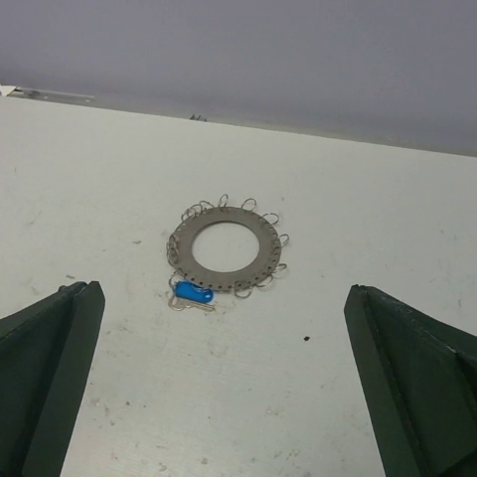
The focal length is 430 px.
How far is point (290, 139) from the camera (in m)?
0.696
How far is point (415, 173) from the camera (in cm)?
62.9
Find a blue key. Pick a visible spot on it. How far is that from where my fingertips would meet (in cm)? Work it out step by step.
Where the fingertips would meet: at (222, 290), depth ≈ 14.9 cm
Blue key: at (186, 290), depth ≈ 50.5 cm
Ahead = object depth − fingertip depth = 50.5 − 14.9 = 35.6 cm
Right of the fingertips ≈ -5.0 cm
Down from the fingertips ≈ 4.3 cm
Total distance = √(ahead² + right² + down²) = √(35.6² + (-5.0)² + 4.3²) = 36.2 cm
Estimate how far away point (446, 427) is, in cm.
8.3
